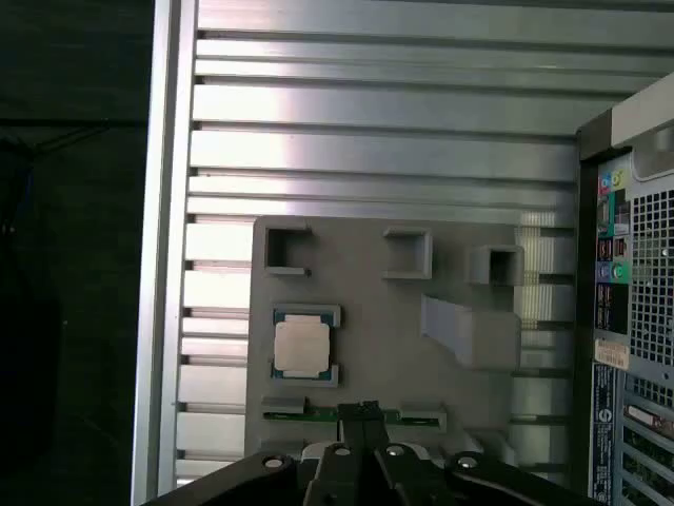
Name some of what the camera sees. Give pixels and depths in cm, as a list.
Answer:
- thin green memory strip (317,414): 33.2 cm
- cpu (306,342): 32.9 cm

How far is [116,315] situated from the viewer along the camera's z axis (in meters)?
1.201

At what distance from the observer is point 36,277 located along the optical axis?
1.207m

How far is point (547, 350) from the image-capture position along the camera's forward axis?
0.351 m

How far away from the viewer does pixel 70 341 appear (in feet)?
3.927

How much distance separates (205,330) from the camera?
35.3cm

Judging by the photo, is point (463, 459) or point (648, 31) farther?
point (648, 31)

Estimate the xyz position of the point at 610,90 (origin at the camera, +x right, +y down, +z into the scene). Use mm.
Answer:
(238, -144, 357)

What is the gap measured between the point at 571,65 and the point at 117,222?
3.943 ft

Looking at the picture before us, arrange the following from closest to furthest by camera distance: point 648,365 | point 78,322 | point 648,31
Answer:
point 648,365
point 648,31
point 78,322

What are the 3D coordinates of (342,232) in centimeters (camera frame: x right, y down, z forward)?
(0.7, -2.1, 34.8)

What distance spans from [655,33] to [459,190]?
21.9cm

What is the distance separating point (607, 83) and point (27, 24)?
1.542 m

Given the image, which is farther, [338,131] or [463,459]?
[338,131]

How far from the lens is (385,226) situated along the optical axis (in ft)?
1.144

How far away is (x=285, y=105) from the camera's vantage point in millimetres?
357

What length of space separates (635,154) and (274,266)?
276 millimetres

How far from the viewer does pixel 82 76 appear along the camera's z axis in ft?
4.009
